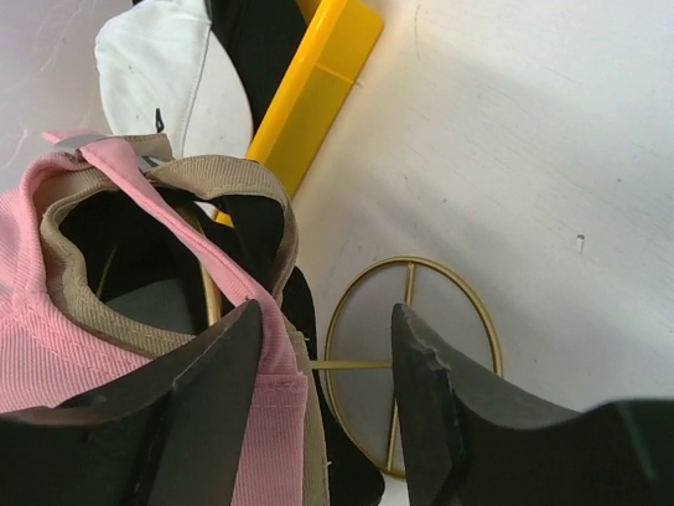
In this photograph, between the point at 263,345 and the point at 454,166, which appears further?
the point at 454,166

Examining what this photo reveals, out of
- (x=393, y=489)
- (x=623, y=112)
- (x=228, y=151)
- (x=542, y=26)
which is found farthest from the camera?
(x=228, y=151)

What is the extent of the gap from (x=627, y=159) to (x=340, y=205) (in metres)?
0.202

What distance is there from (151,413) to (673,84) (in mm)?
259

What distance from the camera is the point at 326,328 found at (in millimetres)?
375

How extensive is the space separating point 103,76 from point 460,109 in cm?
35.0

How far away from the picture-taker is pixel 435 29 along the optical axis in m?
0.328

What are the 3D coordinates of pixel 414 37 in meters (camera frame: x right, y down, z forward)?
(0.055, -0.151, 0.341)

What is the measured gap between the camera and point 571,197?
0.819 ft

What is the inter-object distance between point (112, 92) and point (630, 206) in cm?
45.3

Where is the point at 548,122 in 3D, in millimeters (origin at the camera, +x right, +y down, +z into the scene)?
(116, -72, 264)

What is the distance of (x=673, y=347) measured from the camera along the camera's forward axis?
0.689 feet

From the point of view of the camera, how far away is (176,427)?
77 millimetres

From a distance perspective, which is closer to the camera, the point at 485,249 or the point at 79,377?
the point at 79,377

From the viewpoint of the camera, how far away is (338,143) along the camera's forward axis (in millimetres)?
387

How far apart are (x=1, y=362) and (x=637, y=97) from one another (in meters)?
0.283

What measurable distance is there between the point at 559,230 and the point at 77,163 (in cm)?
22.4

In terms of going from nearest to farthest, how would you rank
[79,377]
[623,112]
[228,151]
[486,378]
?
[486,378] → [79,377] → [623,112] → [228,151]

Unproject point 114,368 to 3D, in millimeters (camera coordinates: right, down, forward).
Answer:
(-67, 35, 147)

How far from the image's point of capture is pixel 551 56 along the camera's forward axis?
0.872ft

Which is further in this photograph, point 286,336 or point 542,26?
point 542,26

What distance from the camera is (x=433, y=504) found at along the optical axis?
0.262 feet

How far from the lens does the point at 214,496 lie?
0.324 ft
